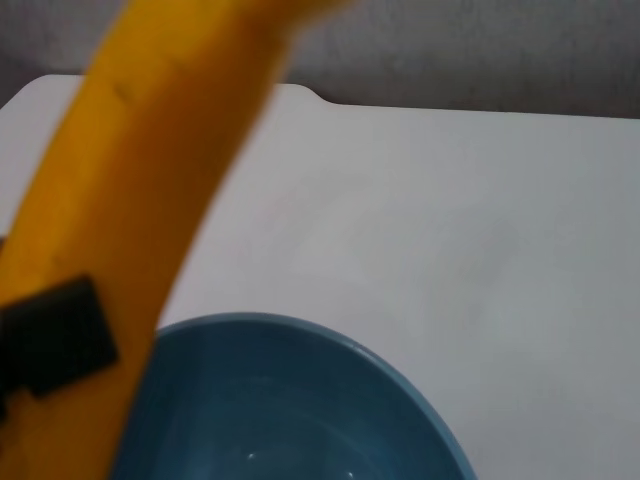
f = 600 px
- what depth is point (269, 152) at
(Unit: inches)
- About 17.9 in.
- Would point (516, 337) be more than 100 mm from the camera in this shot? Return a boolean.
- True
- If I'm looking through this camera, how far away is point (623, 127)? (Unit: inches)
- About 15.3 in.
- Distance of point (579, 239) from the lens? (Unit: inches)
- About 13.7 in.
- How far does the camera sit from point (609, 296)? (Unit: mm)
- About 325 mm.
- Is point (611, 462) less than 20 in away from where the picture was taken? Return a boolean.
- True
